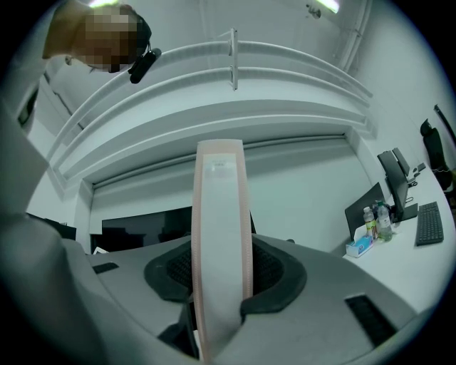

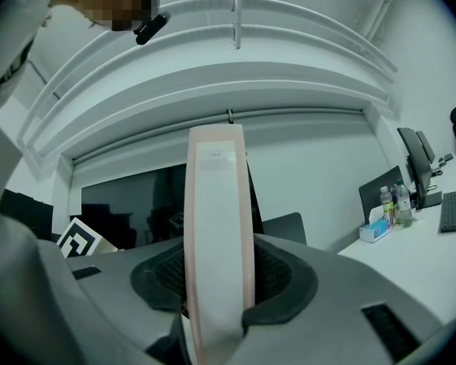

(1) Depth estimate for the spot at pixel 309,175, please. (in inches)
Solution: 29.5
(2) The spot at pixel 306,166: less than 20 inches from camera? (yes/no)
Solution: no
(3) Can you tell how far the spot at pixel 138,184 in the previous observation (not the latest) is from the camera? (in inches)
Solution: 33.2
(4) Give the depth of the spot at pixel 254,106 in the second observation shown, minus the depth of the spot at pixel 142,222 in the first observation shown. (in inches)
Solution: 21.5
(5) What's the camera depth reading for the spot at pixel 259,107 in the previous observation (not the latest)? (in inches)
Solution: 33.2
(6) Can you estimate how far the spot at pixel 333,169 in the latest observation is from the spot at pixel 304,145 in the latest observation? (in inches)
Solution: 11.4
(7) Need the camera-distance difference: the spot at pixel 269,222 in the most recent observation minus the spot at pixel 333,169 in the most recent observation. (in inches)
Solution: -13.3
